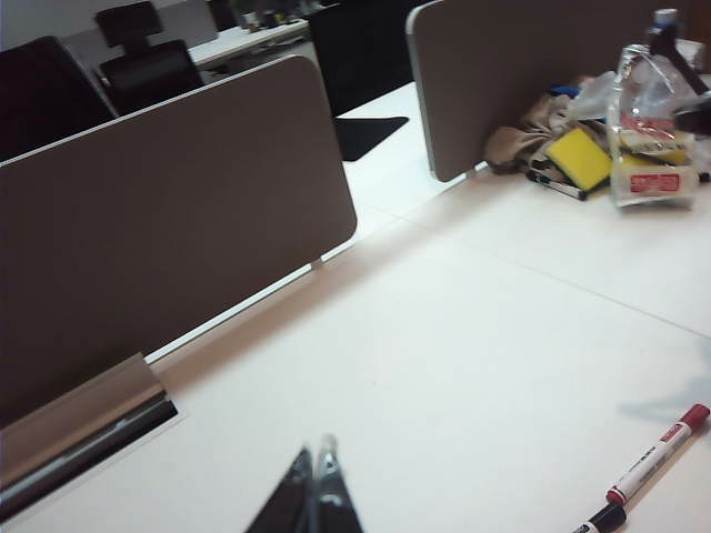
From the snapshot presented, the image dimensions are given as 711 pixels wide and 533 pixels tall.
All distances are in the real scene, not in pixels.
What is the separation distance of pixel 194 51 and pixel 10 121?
1481 millimetres

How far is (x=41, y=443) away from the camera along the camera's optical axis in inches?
26.40

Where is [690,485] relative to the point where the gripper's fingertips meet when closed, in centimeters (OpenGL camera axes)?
(29.9, -15.7, -35.5)

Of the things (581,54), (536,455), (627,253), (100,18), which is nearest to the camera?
(536,455)

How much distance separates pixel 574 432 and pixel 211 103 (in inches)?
23.61

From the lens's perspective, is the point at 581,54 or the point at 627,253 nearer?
the point at 627,253

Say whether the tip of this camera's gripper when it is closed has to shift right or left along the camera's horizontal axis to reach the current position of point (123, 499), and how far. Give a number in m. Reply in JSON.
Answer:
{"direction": "left", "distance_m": 0.267}

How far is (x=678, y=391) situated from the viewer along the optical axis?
535 millimetres

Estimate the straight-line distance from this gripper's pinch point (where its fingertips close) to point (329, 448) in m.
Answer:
0.51

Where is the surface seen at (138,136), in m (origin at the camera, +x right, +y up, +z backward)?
(-0.288, 0.168, -0.643)

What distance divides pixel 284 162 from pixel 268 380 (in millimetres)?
331

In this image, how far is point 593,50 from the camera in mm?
1066

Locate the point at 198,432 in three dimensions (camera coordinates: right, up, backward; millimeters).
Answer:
(-211, -208, -640)

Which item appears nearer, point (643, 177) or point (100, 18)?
point (643, 177)

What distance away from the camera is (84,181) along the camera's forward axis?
0.62m

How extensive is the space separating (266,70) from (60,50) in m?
2.36

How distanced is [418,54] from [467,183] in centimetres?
29.2

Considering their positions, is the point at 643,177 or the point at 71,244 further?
the point at 643,177

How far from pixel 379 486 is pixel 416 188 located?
703 millimetres

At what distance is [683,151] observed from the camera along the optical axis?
0.78m

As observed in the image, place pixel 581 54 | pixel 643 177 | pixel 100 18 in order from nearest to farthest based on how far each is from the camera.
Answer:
pixel 643 177, pixel 581 54, pixel 100 18

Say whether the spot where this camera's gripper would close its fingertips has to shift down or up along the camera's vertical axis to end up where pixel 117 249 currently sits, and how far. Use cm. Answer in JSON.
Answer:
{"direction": "up", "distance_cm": 6.3}

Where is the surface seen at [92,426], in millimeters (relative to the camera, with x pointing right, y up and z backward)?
(-371, -217, -692)

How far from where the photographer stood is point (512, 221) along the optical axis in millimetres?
891

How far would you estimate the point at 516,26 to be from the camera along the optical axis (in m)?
0.94

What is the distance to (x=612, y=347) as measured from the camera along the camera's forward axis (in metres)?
0.60

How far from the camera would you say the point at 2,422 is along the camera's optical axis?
0.66m
